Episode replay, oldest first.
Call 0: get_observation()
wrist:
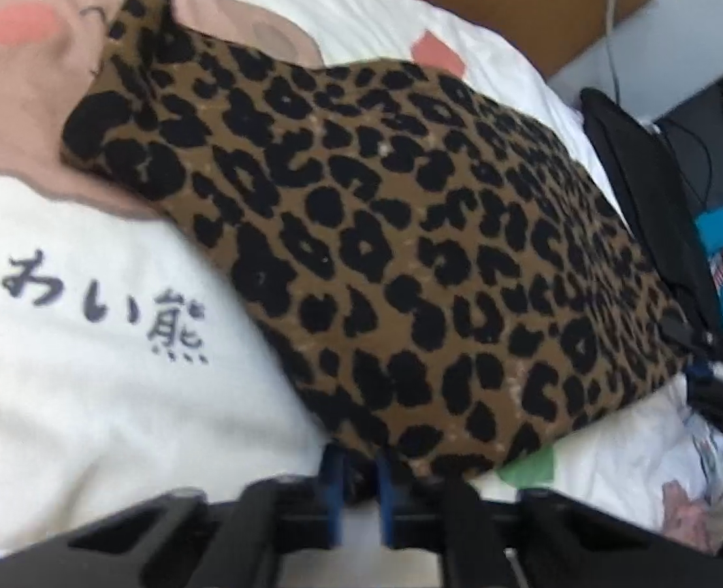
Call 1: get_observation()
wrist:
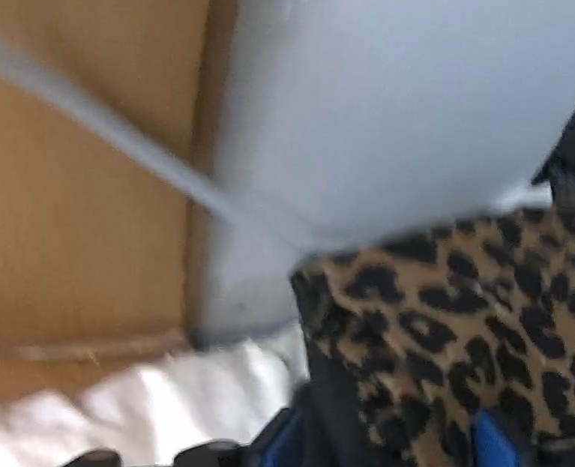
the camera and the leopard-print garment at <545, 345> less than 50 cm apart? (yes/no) Yes.
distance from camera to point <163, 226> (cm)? 24.2 cm.
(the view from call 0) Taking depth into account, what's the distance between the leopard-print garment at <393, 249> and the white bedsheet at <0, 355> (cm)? 13.1 cm.
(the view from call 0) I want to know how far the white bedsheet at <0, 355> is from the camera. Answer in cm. 9.1 cm.
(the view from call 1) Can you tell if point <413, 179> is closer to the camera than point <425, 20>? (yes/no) No.
